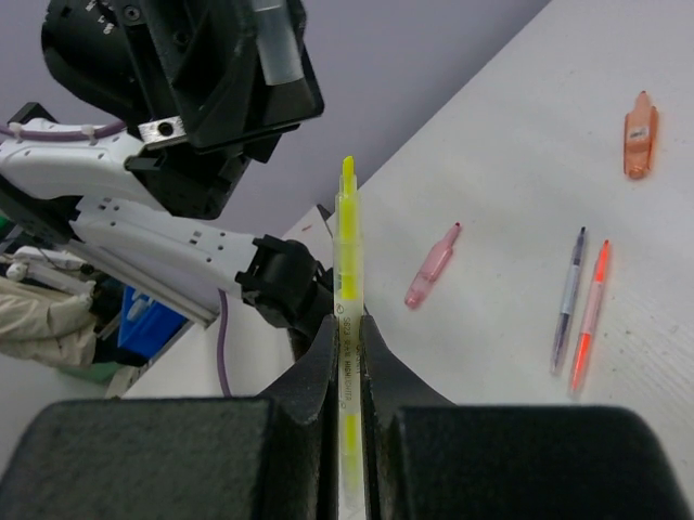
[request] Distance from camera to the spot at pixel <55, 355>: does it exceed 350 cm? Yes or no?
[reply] no
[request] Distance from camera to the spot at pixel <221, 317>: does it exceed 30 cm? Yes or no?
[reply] yes
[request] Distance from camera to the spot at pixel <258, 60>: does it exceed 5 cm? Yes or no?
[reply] yes
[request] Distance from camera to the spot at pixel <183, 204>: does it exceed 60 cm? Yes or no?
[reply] no
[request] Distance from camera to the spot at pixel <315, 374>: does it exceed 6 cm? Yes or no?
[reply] yes
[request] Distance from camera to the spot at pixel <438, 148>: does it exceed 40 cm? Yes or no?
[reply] yes
